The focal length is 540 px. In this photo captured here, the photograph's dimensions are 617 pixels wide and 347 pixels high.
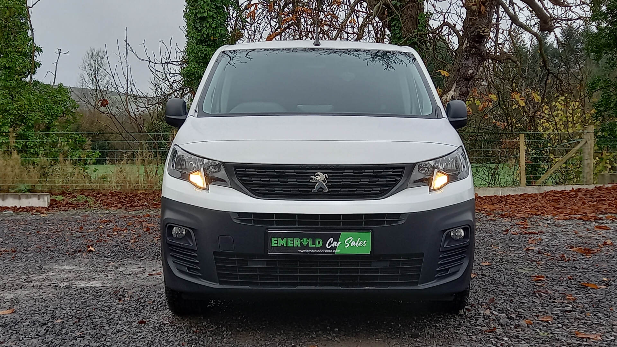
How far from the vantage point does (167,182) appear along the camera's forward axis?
3070mm

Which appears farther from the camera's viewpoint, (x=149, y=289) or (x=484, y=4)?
(x=484, y=4)

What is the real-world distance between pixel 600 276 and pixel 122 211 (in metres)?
8.09

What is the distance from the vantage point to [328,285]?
2.91 m

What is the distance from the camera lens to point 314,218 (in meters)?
2.83

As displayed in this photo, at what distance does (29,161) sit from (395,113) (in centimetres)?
994

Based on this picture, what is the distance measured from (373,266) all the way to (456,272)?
0.50 metres

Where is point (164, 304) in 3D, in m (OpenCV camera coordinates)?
(-1.03, 0.93, 3.87)

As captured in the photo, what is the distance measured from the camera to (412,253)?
286 centimetres

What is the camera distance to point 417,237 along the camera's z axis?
285 cm

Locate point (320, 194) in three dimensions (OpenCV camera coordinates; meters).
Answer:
(0.06, 0.11, 2.86)

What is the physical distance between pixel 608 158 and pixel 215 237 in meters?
12.8

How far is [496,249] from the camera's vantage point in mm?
6012

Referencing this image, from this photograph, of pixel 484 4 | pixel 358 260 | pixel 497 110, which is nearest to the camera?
pixel 358 260

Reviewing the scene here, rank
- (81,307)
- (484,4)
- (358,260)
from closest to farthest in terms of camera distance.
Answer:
(358,260)
(81,307)
(484,4)

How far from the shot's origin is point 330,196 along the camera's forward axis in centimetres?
286

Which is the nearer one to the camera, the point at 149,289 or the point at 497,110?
the point at 149,289

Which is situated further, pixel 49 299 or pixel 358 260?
pixel 49 299

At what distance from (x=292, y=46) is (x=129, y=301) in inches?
92.6

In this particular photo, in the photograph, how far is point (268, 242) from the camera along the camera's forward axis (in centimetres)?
283

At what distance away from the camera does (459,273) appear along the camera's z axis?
3.02 meters

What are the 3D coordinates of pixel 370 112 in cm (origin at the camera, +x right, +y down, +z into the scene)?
(41, -41, 366)

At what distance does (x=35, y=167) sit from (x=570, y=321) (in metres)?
10.8
